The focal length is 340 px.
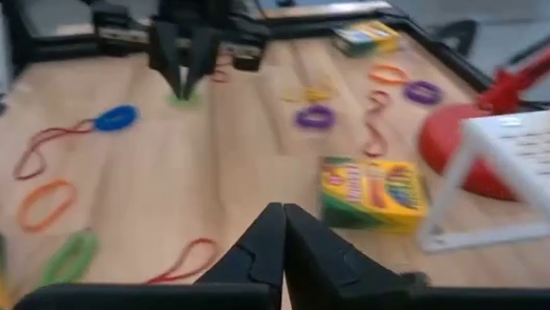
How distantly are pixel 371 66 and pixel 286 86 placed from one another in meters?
0.157

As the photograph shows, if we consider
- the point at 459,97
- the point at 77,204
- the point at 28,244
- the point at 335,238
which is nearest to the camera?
the point at 335,238

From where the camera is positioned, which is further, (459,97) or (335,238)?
(459,97)

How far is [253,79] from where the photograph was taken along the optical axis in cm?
54.9

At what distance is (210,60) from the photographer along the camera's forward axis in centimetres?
36.0

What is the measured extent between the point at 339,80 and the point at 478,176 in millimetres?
259

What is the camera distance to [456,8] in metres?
3.070

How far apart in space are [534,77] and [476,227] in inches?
6.57

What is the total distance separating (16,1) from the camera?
1.797 feet

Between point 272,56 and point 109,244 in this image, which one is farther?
point 272,56

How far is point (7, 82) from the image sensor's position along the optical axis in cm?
53.4

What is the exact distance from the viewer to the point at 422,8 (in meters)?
3.079

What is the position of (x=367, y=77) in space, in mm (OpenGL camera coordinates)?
(147, 124, -553)

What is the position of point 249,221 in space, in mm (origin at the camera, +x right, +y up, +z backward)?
(-26, -65, -335)

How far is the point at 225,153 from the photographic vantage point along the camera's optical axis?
411mm

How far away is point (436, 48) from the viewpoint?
60.5cm

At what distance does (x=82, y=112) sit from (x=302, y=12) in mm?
503

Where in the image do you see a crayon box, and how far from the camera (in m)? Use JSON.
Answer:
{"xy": [375, 193], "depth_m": 0.327}
